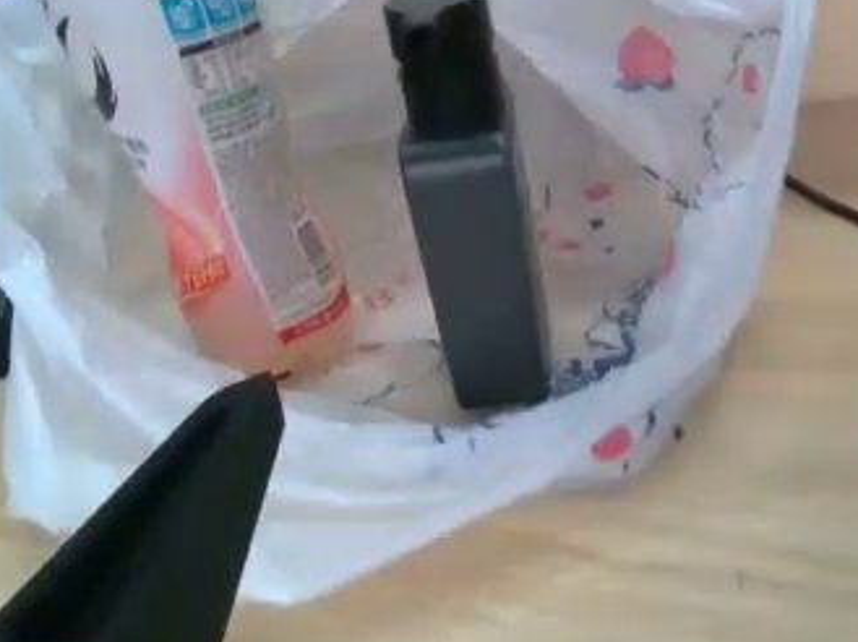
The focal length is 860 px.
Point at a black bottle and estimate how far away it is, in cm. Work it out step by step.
Pixel: (462, 163)
Edge pixels: (410, 208), (526, 186)
Size in pixels = √((526 - 410)² + (208 - 186)²) = 118 px
Real size ≈ 3.8 cm
Depth = focal length × real size / size in pixels = 860 × 3.8 / 118 = 27.7 cm
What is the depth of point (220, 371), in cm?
32.4
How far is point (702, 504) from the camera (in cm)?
28.5
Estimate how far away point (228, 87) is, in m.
0.29
